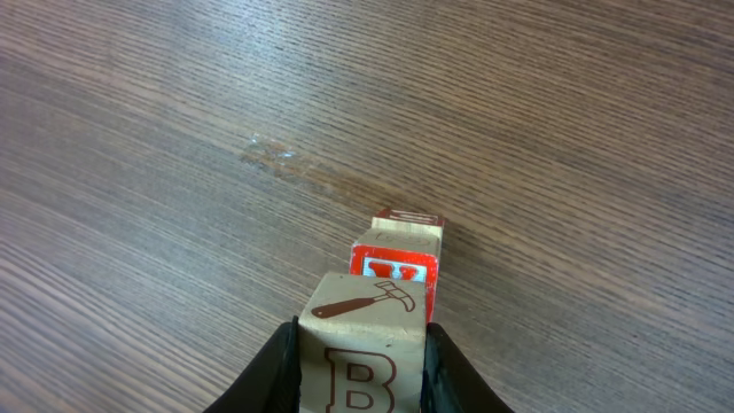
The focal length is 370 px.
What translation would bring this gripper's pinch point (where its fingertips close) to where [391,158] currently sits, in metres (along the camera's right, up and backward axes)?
(0.014, 0.058, -0.090)

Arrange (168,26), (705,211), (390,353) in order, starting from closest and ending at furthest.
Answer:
(390,353), (705,211), (168,26)

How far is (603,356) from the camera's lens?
174 millimetres

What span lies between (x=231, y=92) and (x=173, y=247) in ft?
0.322

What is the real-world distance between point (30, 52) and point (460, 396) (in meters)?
0.304

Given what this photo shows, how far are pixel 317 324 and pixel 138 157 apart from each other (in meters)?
0.188

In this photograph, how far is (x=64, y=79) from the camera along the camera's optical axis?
0.224 meters

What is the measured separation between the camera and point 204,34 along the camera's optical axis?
199mm

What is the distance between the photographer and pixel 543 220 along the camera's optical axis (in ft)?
0.565

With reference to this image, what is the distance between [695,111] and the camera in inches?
6.02

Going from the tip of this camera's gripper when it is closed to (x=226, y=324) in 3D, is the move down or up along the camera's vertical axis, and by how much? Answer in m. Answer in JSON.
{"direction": "down", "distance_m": 0.036}

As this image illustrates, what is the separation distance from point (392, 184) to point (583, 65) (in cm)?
9.9

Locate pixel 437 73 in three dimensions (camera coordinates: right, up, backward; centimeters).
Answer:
(3.5, 6.2, -17.5)

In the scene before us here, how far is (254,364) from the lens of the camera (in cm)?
7.0

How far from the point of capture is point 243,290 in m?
0.214

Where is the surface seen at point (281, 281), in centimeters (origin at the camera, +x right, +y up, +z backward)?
(-4.6, -4.3, -20.8)

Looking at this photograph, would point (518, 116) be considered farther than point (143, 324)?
No

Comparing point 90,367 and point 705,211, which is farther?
point 90,367

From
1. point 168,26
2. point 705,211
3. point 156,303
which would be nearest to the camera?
point 705,211

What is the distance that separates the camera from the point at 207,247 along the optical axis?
0.216 m

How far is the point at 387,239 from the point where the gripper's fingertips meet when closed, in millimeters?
54

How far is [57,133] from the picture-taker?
23.1cm

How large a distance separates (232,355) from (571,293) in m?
0.189

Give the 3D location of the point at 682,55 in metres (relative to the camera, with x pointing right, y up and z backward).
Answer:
(0.131, 0.062, -0.151)

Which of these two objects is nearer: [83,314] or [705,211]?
[705,211]

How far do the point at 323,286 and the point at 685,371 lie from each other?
0.176m

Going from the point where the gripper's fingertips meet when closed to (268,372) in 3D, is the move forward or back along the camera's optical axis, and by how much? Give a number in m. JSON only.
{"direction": "back", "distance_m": 0.027}
